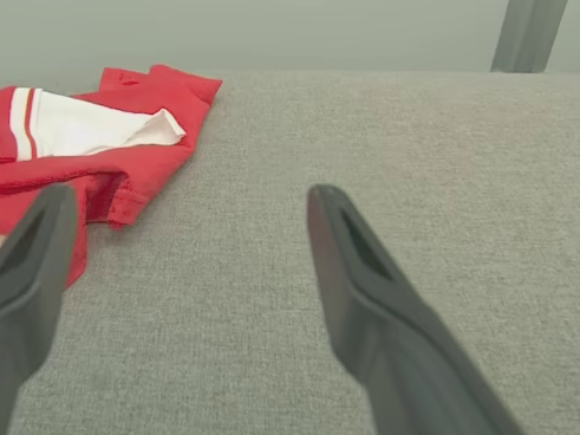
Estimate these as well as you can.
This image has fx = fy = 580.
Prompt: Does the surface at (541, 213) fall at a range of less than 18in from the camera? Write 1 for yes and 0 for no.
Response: 1

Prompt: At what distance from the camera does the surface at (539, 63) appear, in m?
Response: 0.847m

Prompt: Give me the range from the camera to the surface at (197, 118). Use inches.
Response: 15.3in

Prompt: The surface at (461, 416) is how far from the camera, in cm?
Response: 6.9cm

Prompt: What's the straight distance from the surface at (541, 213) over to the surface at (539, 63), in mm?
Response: 581mm

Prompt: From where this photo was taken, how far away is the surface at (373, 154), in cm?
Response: 38.1cm

